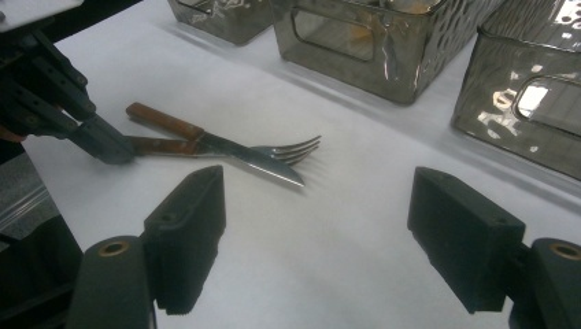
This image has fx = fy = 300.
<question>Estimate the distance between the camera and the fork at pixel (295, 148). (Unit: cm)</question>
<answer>Close to 23.5 cm.</answer>
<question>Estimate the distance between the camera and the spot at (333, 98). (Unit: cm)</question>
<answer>Close to 26.6 cm.</answer>
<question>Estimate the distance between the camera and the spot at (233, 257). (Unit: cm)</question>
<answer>Close to 18.9 cm.</answer>
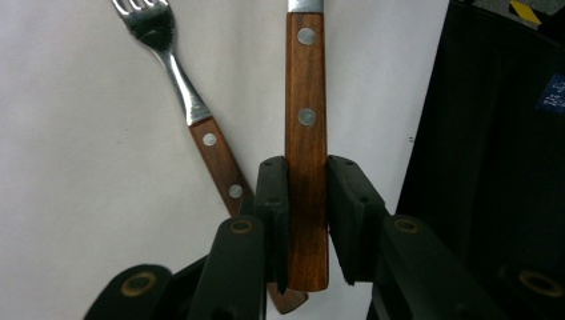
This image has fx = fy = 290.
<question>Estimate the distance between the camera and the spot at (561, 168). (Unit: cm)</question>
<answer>Close to 19.2 cm.</answer>
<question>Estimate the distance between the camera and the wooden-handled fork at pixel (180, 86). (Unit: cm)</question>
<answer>Close to 14.1 cm.</answer>
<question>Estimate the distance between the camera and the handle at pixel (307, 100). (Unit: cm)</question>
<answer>Close to 8.7 cm.</answer>
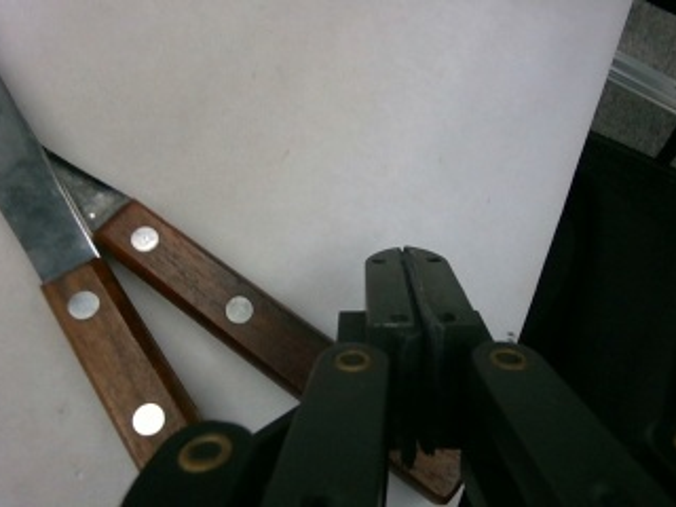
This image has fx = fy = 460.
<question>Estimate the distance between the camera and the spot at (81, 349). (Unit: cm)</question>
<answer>Close to 9.6 cm.</answer>
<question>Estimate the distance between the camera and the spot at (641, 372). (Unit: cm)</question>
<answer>Close to 17.0 cm.</answer>
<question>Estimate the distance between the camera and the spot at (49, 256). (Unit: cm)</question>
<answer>Close to 10.3 cm.</answer>
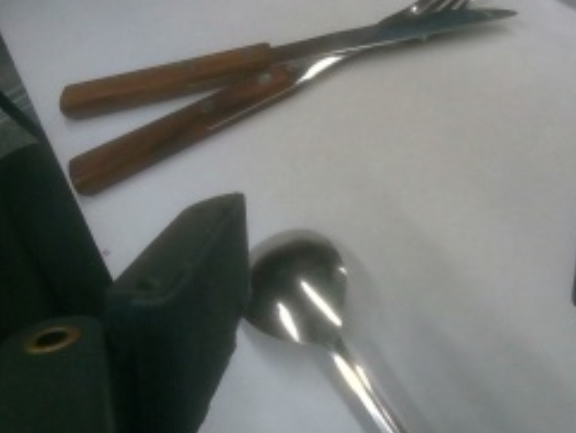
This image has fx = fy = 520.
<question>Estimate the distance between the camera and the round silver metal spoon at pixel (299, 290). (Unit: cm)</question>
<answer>Close to 16.7 cm.</answer>
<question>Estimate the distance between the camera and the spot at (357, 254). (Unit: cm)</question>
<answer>Close to 18.1 cm.</answer>
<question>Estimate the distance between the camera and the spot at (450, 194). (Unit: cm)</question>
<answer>Close to 18.2 cm.</answer>
